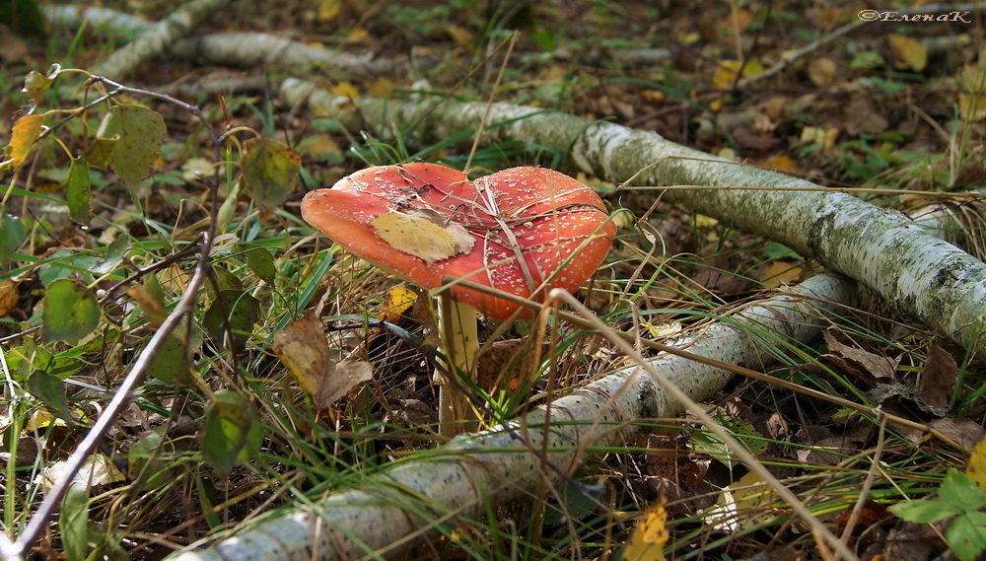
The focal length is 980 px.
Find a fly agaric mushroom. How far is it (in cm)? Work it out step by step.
Position in the image: (467, 241)
Edge pixels: (302, 214), (600, 258)
Size in pixels = √((600 − 302)² + (258 − 214)²) = 301 px
Physical size ≈ 13.8 cm
Depth = focal length × physical size / size in pixels = 980 × 13.8 / 301 = 44.9 cm
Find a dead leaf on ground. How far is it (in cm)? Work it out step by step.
Position in the image: (317, 362)
Edge pixels: (283, 330), (349, 391)
Size in pixels = √((349 − 283)² + (391 − 330)²) = 90 px
Physical size ≈ 4.1 cm
Depth = focal length × physical size / size in pixels = 980 × 4.1 / 90 = 44.6 cm
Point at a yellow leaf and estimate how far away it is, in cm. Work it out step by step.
Position in the image: (423, 236)
Edge pixels: (370, 224), (472, 245)
Size in pixels = √((472 − 370)² + (245 − 224)²) = 104 px
Physical size ≈ 4.6 cm
Depth = focal length × physical size / size in pixels = 980 × 4.6 / 104 = 43.3 cm
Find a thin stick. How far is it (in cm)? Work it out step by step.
Position in the image: (723, 367)
Edge pixels: (447, 276), (967, 450)
Size in pixels = √((967 − 447)² + (450 − 276)²) = 548 px
Physical size ≈ 24.6 cm
Depth = focal length × physical size / size in pixels = 980 × 24.6 / 548 = 44.0 cm
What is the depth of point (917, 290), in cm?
51.2
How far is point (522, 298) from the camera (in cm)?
41.8
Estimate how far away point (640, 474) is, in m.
0.484
